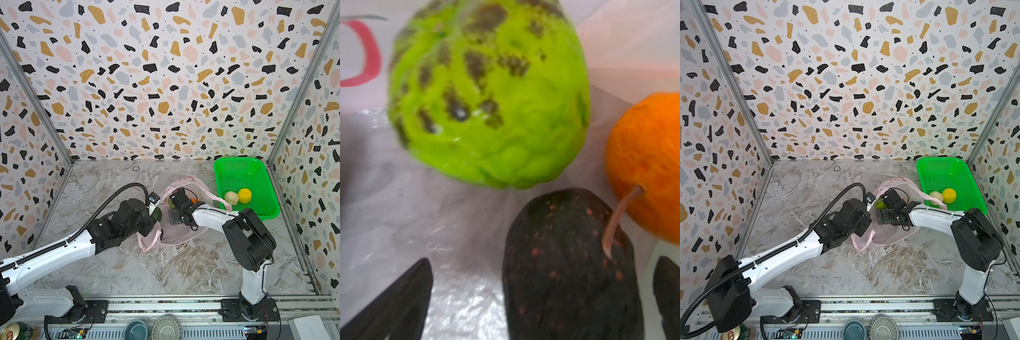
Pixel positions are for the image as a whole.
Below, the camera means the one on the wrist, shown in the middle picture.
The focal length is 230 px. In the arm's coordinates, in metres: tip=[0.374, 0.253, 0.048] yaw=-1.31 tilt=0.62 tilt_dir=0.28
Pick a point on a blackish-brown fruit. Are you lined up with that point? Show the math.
Blackish-brown fruit: pixel (568, 289)
Where the gripper would land if lowered vertically: (541, 269)
Error right in the image ~ 0.008 m
Error up in the image ~ 0.003 m
Image right, in the arm's axes = (cos(yaw), sin(yaw)) = (cos(-1.31), sin(-1.31)) = (0.258, -0.966)
Image up, in the arm's axes = (-sin(yaw), cos(yaw)) = (0.966, 0.258)
Move = error right * image right + error up * image up = 0.008 * (0.258, -0.966) + 0.003 * (0.966, 0.258) = (0.005, -0.007) m
New position = tip + move = (0.374, 0.253) + (0.005, -0.007) = (0.379, 0.246) m
Distance to move = sqrt(0.005**2 + (-0.007)**2) = 0.009 m
Lined up (within 0.02 m)? 0.009 < 0.02, so yes
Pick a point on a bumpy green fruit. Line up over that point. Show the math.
Bumpy green fruit: pixel (491, 85)
Where the gripper would land if lowered vertically: (541, 269)
Error right in the image ~ -0.013 m
Error up in the image ~ 0.057 m
Image right, in the arm's axes = (cos(yaw), sin(yaw)) = (cos(-1.31), sin(-1.31)) = (0.258, -0.966)
Image up, in the arm's axes = (-sin(yaw), cos(yaw)) = (0.966, 0.258)
Move = error right * image right + error up * image up = -0.013 * (0.258, -0.966) + 0.057 * (0.966, 0.258) = (0.052, 0.027) m
New position = tip + move = (0.374, 0.253) + (0.052, 0.027) = (0.426, 0.280) m
Distance to move = sqrt(0.052**2 + 0.027**2) = 0.059 m
Lined up before the move (within 0.02 m)? 0.059 >= 0.02, so no
